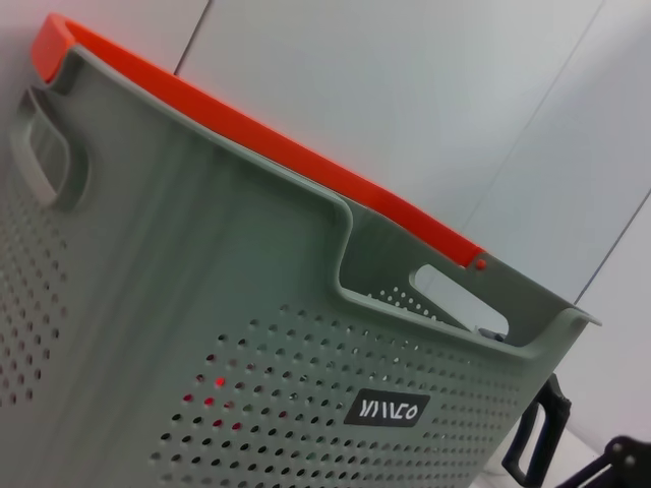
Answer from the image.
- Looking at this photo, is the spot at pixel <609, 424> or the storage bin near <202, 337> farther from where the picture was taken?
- The spot at pixel <609, 424>.
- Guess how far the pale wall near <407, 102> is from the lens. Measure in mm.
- 588 mm.
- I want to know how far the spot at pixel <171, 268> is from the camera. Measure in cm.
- 23.6 cm.
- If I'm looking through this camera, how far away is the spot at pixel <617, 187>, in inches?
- 34.6 in.
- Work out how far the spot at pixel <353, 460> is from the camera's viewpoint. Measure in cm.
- 33.7 cm.
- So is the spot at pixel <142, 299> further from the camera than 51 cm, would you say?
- No.
